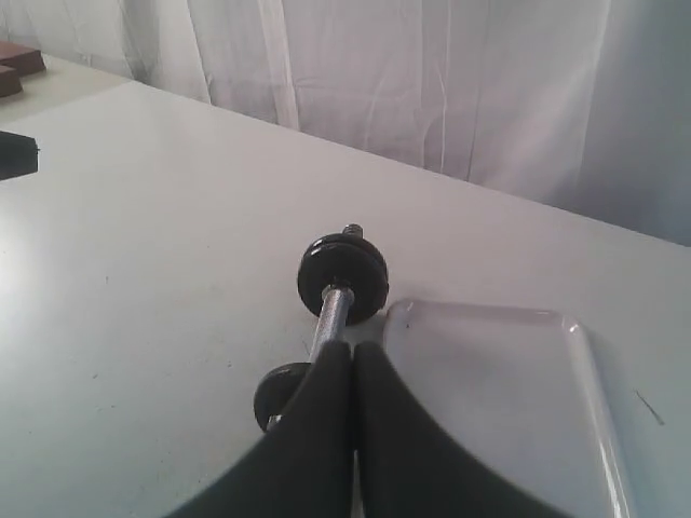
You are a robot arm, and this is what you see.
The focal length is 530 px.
Q1. Depth estimate for the spot at pixel x=397, y=449, please. Report lengths in inches. Leave out the unit.
A1. 2.9

Q2. Which is closest to the camera between the spot at pixel x=593, y=457 and the spot at pixel x=175, y=85?
A2. spot at pixel x=593, y=457

Q3. Give me the difference in range between the spot at pixel x=679, y=242 and the spot at pixel x=637, y=323, the first being farther. Report lengths in inches. Leave out the unit.
A3. 4.7

Q4. What depth would a depth sensor at the camera report for the spot at pixel x=215, y=439? Report lengths in inches. Leave out the unit.
A4. 17.5

Q5. how far away is the spot at pixel x=183, y=219 from the camera in this shot
Report lengths in inches. Leave out the unit.
A5. 28.2

Q6. Find the real distance, not the image one, between the spot at pixel x=183, y=219 and the spot at pixel x=679, y=242. Report lengths in inches. Leave out the unit.
A6. 25.1

Q7. distance the spot at pixel x=593, y=457 and the spot at pixel x=397, y=449
Report lengths in inches. Leave out the unit.
A7. 16.9

